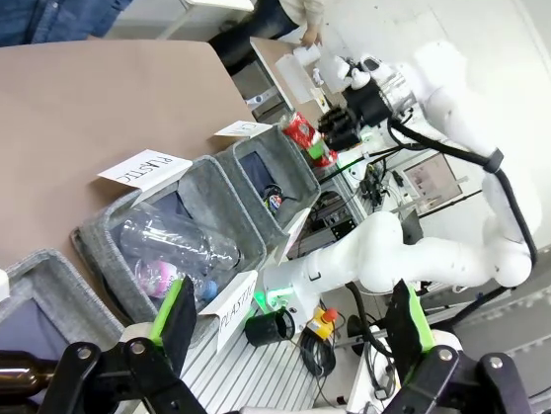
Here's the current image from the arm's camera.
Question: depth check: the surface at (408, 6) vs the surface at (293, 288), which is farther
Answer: the surface at (408, 6)

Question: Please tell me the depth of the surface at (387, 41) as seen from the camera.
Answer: roughly 3.15 m

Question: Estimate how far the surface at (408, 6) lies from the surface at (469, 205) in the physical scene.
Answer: roughly 2.02 m

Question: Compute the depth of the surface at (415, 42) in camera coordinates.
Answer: roughly 3.06 m

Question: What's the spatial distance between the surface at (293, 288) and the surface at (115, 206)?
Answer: roughly 0.61 m

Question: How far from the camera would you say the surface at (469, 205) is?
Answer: roughly 3.15 m

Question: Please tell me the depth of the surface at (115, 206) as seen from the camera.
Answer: roughly 0.43 m

